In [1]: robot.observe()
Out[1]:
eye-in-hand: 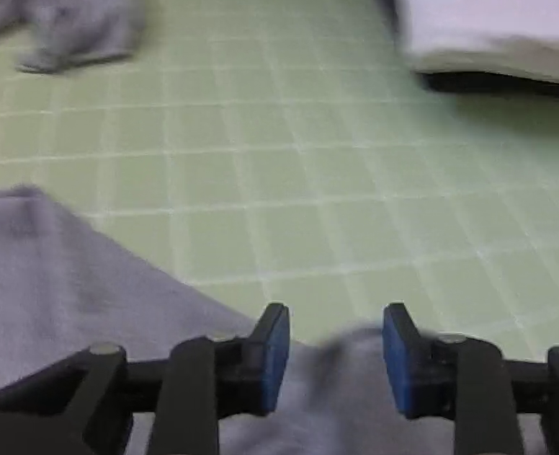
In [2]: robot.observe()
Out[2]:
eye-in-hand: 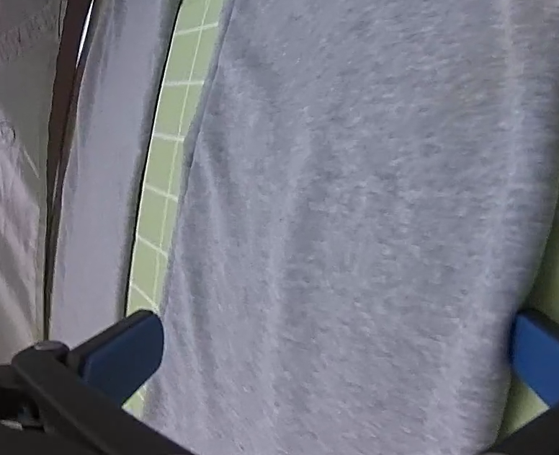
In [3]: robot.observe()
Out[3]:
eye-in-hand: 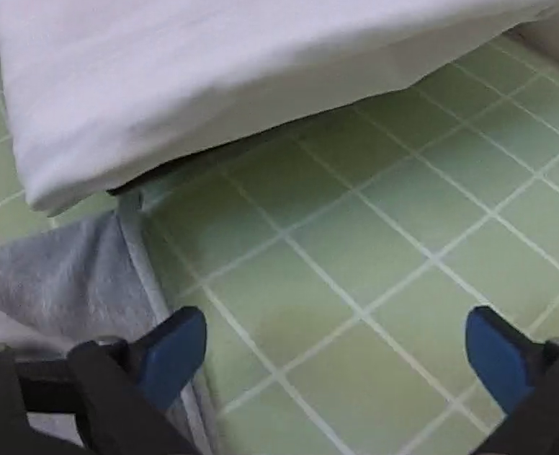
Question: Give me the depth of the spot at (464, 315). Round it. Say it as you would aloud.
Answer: Nineteen centimetres

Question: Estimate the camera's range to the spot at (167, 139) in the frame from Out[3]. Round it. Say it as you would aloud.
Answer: Sixteen centimetres

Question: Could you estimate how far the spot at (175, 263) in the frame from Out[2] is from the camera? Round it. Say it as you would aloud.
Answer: Thirty-two centimetres

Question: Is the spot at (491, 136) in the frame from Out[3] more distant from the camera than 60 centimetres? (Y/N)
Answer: N

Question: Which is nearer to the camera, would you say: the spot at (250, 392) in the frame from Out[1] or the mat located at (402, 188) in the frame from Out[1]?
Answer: The spot at (250, 392) in the frame from Out[1]

